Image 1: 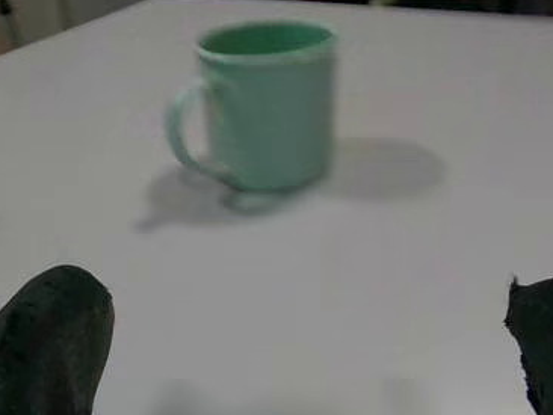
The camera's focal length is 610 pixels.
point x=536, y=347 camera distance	9 cm
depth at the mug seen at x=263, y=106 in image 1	31 cm
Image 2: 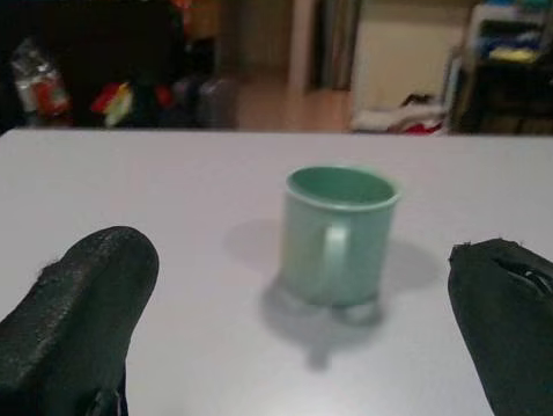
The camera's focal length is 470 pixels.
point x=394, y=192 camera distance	32 cm
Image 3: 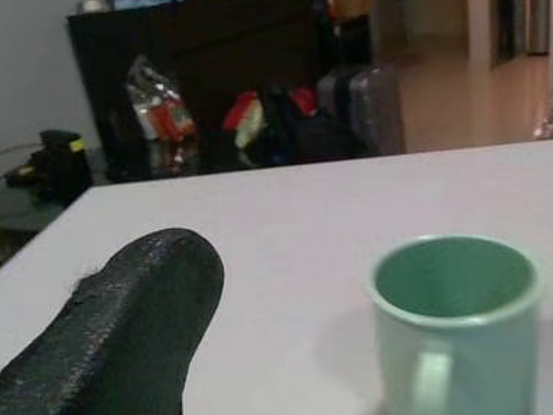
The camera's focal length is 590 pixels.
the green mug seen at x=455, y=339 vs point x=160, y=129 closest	the green mug seen at x=455, y=339
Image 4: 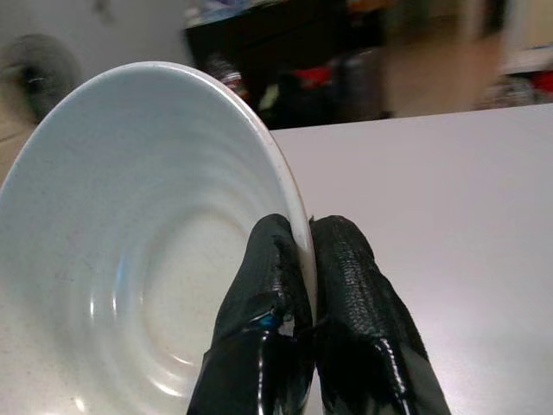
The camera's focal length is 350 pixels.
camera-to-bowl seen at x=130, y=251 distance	16 cm
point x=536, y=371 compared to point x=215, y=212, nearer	point x=215, y=212
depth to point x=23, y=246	15 cm
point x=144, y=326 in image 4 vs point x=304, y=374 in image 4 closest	point x=304, y=374 in image 4
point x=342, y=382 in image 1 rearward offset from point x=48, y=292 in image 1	13 cm
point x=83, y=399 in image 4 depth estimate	14 cm
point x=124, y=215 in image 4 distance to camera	16 cm
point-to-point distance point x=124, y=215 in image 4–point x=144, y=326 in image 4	5 cm
